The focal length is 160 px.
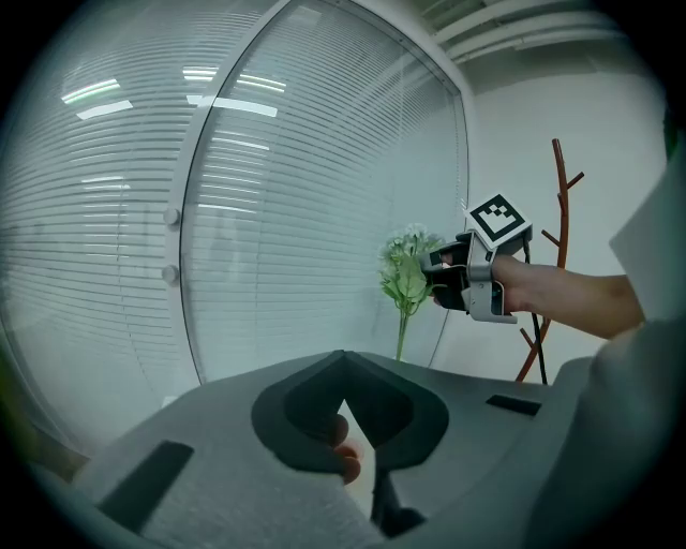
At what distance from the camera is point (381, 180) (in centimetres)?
44.5

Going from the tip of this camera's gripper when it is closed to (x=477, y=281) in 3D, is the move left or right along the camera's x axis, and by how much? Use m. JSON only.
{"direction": "right", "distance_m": 0.151}

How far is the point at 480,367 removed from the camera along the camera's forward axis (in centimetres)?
69.5

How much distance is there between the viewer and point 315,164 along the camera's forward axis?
346 millimetres

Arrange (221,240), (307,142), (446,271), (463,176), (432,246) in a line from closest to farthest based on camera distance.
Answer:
(446,271)
(432,246)
(221,240)
(307,142)
(463,176)

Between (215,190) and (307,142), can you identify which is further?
(307,142)

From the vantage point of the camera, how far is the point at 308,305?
0.409 m

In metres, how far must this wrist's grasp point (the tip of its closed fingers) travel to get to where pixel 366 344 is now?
0.479

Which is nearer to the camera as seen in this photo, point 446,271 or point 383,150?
point 446,271

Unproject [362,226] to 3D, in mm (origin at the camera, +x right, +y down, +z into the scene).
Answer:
(53, -131, 445)

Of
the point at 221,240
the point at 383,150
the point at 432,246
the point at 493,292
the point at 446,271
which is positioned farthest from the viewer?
the point at 383,150

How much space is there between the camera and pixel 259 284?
343 millimetres

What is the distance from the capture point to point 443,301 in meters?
0.237

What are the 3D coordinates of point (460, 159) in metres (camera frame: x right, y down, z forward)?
(0.625, -0.612, 0.650)

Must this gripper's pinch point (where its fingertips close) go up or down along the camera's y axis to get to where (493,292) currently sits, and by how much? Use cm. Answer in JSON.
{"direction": "up", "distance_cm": 3.0}

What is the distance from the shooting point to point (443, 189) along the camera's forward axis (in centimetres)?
61.2

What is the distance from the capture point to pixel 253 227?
0.314 metres

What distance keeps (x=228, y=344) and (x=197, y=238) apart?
0.834ft

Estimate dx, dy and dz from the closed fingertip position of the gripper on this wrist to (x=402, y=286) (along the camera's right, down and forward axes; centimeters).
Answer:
(8.2, -3.2, 13.0)

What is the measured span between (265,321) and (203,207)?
289mm

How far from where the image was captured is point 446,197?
0.636 metres

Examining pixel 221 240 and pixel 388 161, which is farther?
pixel 388 161

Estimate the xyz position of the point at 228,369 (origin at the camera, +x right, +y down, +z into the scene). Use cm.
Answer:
(-29.8, 25.0, 32.9)

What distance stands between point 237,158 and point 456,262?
17.54 inches

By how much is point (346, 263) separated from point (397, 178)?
13.02 inches

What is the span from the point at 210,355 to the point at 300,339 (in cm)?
23.7

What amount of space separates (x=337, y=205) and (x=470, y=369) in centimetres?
111.9
